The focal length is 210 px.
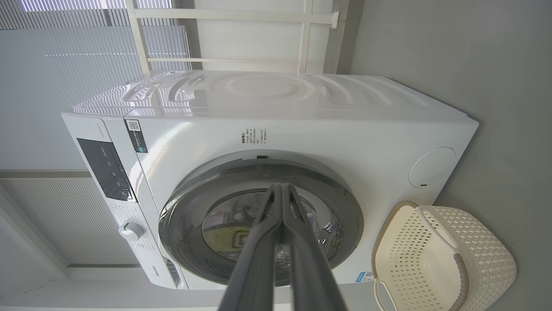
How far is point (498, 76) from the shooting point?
37.4 cm

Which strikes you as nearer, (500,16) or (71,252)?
(500,16)

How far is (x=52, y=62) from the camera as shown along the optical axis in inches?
40.25

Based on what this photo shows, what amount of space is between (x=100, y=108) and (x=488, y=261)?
69.7 centimetres

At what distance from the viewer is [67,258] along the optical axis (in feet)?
5.494

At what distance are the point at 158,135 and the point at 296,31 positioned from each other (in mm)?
994

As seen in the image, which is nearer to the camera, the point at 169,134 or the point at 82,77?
the point at 169,134

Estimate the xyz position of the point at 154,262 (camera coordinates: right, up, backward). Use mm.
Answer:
(-323, -283, -558)

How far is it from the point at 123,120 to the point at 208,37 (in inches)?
35.97

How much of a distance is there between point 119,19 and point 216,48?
18.33 inches

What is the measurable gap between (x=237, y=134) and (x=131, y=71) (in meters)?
1.076

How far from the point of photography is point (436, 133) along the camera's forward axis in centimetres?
38.2

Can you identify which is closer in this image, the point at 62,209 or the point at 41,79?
the point at 41,79

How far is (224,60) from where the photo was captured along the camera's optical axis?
3.627 feet

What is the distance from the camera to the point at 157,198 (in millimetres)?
435

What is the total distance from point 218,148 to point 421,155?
1.278 feet

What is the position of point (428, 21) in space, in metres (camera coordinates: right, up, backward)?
(0.410, 0.365, -0.538)

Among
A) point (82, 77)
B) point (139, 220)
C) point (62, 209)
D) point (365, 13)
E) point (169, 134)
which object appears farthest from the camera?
point (62, 209)

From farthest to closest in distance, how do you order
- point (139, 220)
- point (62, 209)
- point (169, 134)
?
point (62, 209) → point (139, 220) → point (169, 134)

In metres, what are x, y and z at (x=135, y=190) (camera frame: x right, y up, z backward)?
(-0.285, -0.068, -0.426)

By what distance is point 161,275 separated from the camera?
58.7 centimetres

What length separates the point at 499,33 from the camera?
1.197ft

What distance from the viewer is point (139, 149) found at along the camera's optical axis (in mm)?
373
